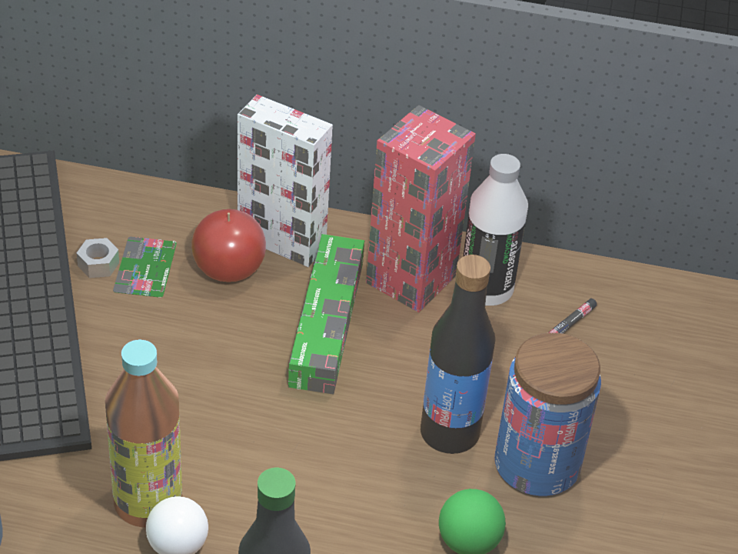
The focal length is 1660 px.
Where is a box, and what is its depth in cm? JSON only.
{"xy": [326, 315], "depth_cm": 170.6}
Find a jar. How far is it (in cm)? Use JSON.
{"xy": [547, 413], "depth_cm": 151.2}
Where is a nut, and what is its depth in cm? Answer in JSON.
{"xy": [98, 251], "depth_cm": 179.3}
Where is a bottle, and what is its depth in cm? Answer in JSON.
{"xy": [498, 226], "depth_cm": 169.8}
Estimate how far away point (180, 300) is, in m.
1.760
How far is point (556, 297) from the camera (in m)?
1.796
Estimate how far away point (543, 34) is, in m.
2.003
